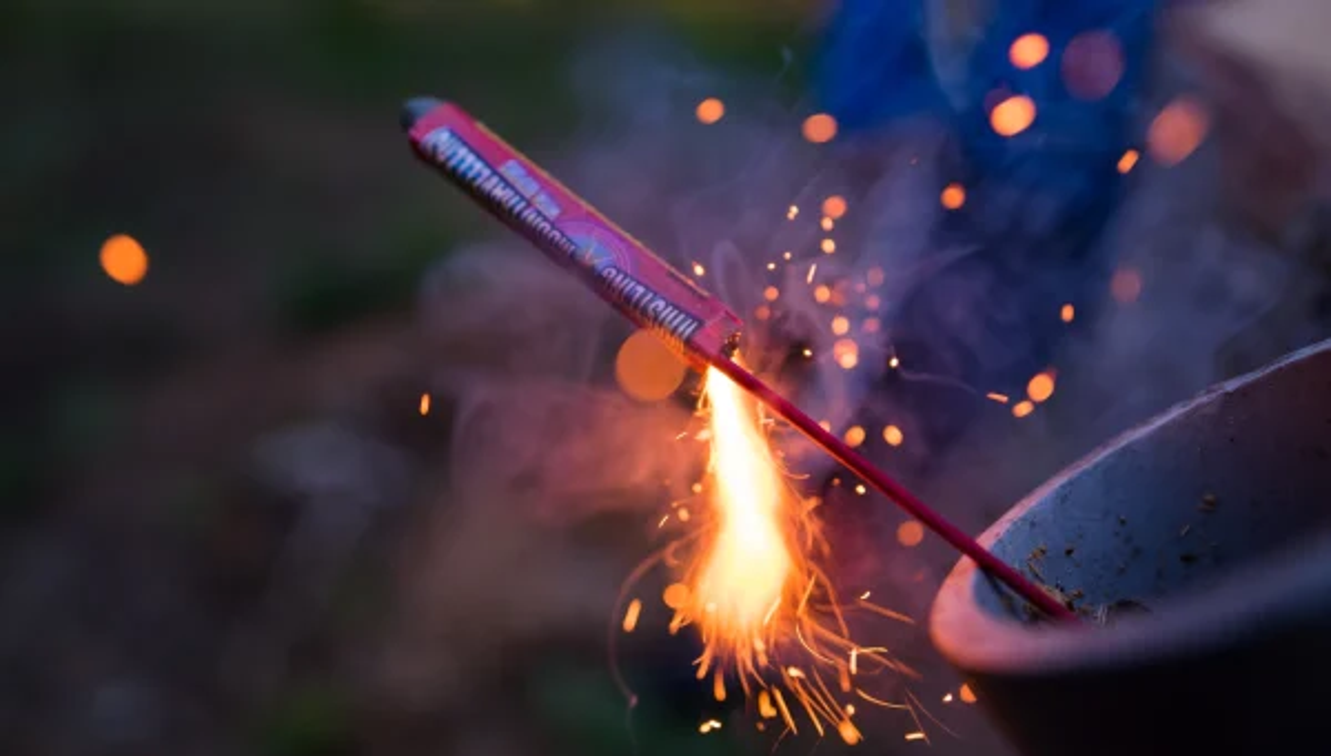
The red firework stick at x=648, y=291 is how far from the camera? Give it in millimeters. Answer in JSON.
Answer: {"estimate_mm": 416}
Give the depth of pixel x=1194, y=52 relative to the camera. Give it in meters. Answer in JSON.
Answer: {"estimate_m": 0.523}
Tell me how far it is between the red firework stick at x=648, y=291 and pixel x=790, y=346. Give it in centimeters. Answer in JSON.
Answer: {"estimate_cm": 12.7}
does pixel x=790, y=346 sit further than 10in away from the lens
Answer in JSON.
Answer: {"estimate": true}
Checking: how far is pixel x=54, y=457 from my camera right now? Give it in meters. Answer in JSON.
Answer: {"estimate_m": 0.532}
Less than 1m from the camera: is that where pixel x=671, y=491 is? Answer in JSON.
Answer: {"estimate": true}
